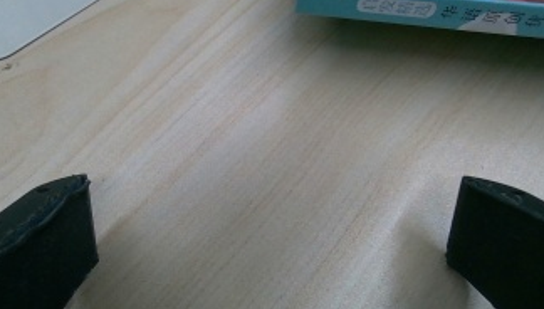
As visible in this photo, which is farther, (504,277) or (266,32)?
(266,32)

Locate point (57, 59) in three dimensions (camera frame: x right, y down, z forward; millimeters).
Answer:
(-74, -33, 121)

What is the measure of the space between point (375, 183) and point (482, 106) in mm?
48

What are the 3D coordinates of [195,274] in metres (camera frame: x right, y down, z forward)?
(-0.020, 0.031, 0.091)

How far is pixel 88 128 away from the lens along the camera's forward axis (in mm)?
109

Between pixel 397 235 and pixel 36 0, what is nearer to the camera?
pixel 397 235

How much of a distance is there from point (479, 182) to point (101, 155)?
9.8 centimetres

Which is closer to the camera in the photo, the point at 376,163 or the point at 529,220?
the point at 529,220

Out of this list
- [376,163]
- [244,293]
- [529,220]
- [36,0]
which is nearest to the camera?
[529,220]

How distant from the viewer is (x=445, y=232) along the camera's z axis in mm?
102

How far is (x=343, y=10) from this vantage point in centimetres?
10.2

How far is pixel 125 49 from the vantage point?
4.92 inches

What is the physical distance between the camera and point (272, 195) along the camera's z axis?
0.103 metres

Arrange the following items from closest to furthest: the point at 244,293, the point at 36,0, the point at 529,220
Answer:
1. the point at 529,220
2. the point at 244,293
3. the point at 36,0

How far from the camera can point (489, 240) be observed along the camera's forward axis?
0.077m

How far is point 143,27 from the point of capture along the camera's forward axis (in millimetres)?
130

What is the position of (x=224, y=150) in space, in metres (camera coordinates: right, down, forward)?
(-0.015, -0.001, 0.109)

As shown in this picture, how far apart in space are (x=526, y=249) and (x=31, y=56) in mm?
149

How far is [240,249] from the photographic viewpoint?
9.5 cm

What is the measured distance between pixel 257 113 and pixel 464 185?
6.0 centimetres

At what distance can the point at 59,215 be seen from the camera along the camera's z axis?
6.4cm

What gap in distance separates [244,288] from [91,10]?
0.115m

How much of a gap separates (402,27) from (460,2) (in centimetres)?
4.1
